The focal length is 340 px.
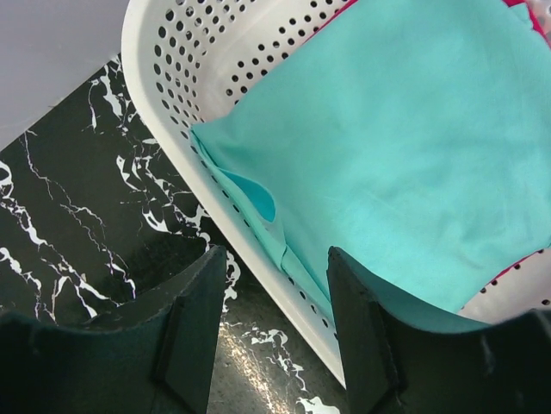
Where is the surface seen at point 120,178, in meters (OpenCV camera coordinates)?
(-0.137, -0.028, 0.291)

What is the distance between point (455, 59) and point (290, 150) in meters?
0.127

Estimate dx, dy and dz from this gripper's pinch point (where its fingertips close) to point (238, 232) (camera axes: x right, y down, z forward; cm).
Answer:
(-2.1, -0.7, 4.6)

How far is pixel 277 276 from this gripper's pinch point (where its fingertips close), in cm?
5.2

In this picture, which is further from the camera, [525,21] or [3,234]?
[3,234]

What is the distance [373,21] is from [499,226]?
16.7cm

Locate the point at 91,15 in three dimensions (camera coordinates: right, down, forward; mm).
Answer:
(-132, -137, 235)

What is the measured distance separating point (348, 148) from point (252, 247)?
0.099 meters

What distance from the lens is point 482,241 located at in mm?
234

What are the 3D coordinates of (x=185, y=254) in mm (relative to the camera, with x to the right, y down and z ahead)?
(-80, 38, 290)

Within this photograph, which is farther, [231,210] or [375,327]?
[231,210]

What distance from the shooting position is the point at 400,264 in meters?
0.238

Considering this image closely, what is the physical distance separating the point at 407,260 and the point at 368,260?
0.027 m

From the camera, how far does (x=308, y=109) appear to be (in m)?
0.233

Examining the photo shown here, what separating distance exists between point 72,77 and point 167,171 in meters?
0.108

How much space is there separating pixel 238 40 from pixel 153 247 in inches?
7.32

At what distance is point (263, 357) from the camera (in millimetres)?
289

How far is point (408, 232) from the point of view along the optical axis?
237mm

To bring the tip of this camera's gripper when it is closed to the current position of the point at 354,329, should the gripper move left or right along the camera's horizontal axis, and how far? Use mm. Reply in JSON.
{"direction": "right", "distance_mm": 24}

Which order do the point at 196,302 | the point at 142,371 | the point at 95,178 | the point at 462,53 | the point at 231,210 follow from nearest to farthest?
the point at 142,371 < the point at 196,302 < the point at 231,210 < the point at 462,53 < the point at 95,178

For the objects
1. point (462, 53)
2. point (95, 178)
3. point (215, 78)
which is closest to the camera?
point (462, 53)

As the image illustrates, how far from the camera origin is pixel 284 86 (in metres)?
0.232

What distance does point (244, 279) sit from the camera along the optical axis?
28.7cm

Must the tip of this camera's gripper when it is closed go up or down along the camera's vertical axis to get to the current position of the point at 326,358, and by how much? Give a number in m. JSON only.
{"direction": "down", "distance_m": 0.066}

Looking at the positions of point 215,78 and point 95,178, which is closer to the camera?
point 215,78

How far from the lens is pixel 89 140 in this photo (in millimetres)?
292

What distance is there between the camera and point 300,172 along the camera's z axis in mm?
238
